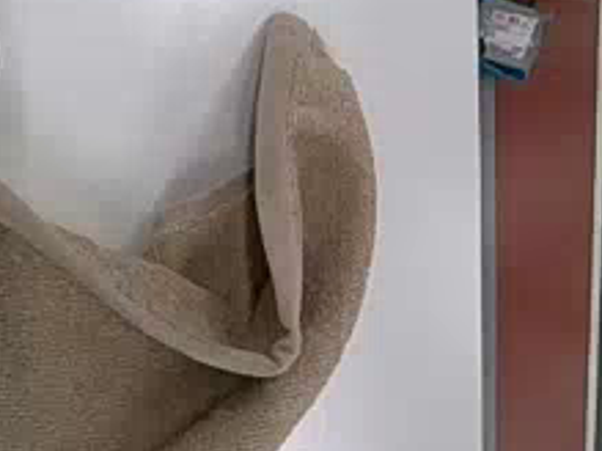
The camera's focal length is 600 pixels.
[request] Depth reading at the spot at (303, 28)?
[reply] About 28.6 cm
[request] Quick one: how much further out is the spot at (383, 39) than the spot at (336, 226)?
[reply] About 8.5 cm
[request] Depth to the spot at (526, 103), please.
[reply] About 225.1 cm
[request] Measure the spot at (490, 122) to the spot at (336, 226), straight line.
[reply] About 195.6 cm
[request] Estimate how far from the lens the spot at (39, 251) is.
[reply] About 20.8 cm
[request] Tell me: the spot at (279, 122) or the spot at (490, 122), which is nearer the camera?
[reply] The spot at (279, 122)
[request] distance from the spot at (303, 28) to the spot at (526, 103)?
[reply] About 215.1 cm
